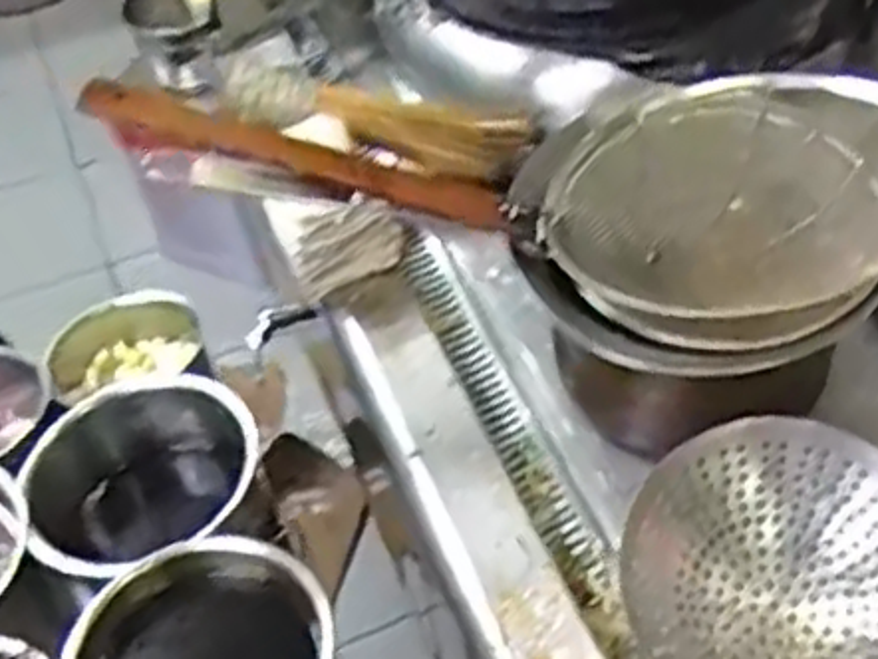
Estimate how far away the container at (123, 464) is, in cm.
84.7
